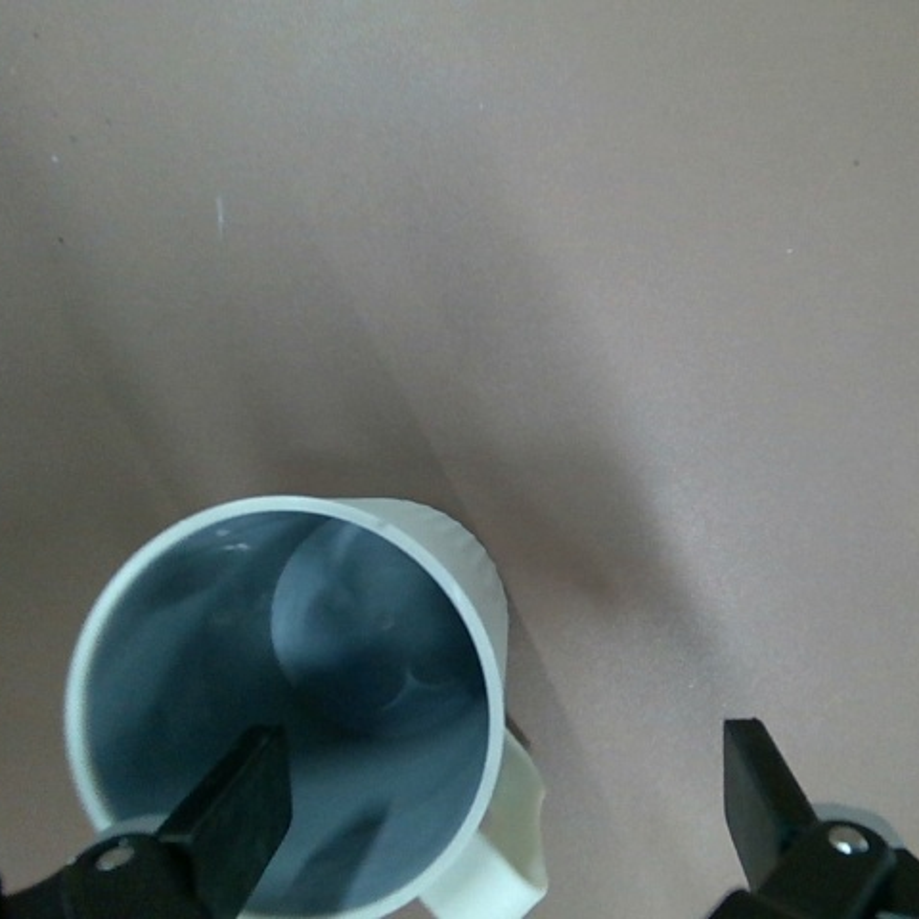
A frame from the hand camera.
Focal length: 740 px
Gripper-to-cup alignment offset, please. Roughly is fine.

left 5cm, up 0cm

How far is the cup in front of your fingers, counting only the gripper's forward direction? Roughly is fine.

about 6cm

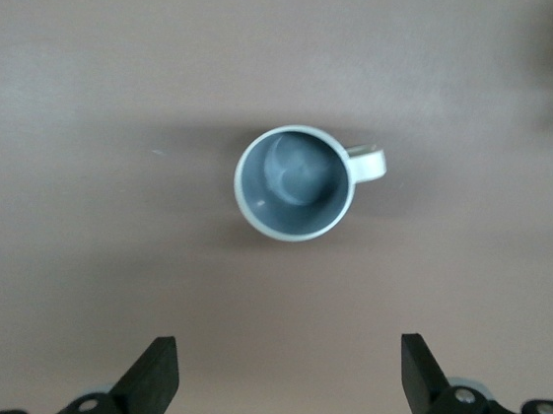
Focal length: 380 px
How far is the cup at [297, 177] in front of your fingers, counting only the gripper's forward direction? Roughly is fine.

about 20cm

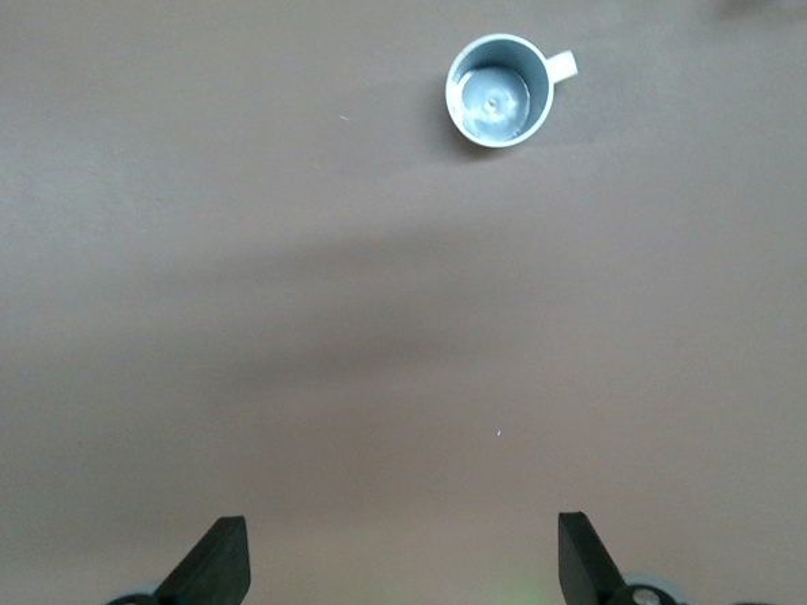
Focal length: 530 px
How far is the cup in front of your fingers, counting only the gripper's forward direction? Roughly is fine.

about 35cm

